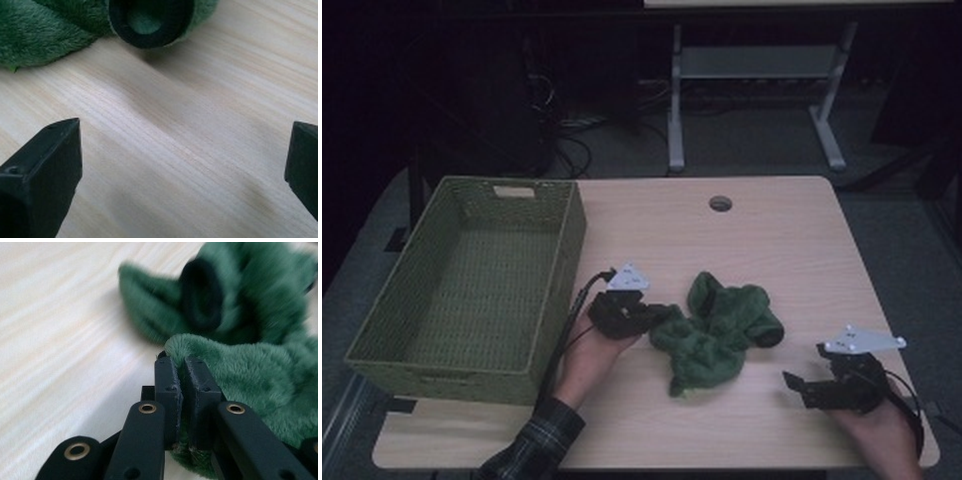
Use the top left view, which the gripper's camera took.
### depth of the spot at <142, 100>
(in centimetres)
14.0 cm

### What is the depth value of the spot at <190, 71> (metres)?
0.148 m

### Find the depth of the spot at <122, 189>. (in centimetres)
11.9 cm

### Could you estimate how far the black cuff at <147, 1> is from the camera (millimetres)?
119 mm

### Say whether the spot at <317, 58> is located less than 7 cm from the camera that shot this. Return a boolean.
false

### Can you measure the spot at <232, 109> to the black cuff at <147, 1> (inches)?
2.5 in

